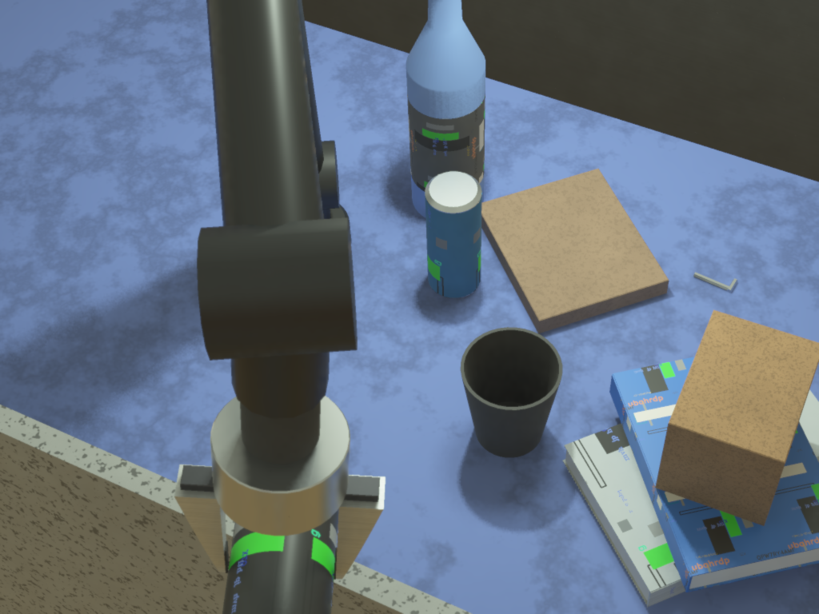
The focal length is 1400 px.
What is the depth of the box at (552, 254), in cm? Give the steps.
Physical span ~ 14.3 cm
Edges: (504, 270), (636, 228)
Apparent span = sqrt((636 - 504)**2 + (270 - 228)**2) = 139 px
Distance = focal length * physical span / apparent span = 1400 * 14.3 / 139 = 144.0 cm
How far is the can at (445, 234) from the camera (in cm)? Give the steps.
Physical span ~ 5.2 cm
Edges: (426, 234), (481, 234)
Apparent span = 481 - 426 = 55 px
Distance = focal length * physical span / apparent span = 1400 * 5.2 / 55 = 132.4 cm
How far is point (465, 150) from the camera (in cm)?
137.4
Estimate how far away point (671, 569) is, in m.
1.168
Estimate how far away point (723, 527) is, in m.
1.159
